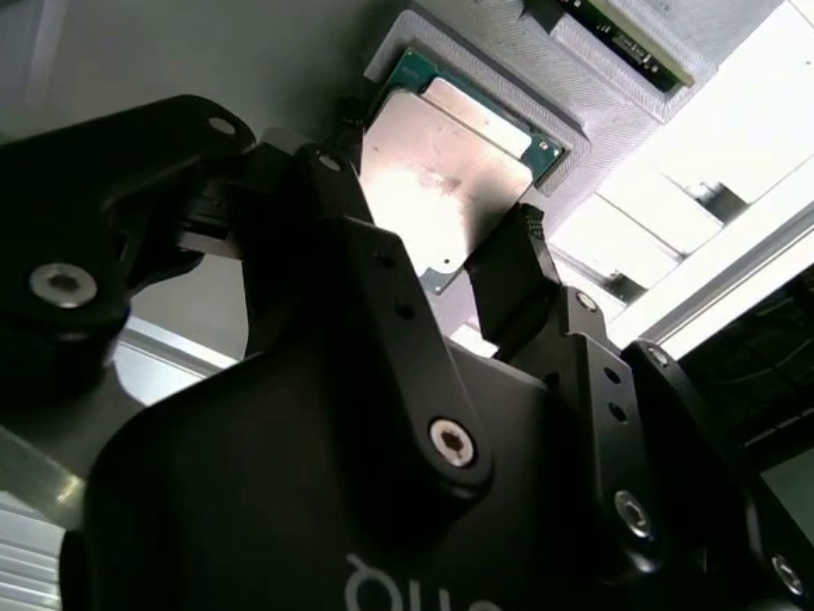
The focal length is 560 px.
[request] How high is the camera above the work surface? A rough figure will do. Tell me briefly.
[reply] It's 14 cm up.
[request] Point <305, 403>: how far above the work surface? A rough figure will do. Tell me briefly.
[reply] Its height is 10 cm.
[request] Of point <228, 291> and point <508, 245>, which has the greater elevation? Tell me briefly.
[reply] Point <508, 245> is higher.
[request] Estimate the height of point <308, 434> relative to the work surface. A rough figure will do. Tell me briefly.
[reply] It's 10 cm up.
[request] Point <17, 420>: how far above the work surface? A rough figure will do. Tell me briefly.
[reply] Its height is 11 cm.
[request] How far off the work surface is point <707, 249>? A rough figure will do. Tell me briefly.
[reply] It's 0 cm up.
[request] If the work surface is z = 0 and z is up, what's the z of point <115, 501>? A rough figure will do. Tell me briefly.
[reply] It's 12 cm up.
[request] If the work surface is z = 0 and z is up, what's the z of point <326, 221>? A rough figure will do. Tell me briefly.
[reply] Its height is 6 cm.
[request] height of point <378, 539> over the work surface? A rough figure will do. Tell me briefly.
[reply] Its height is 12 cm.
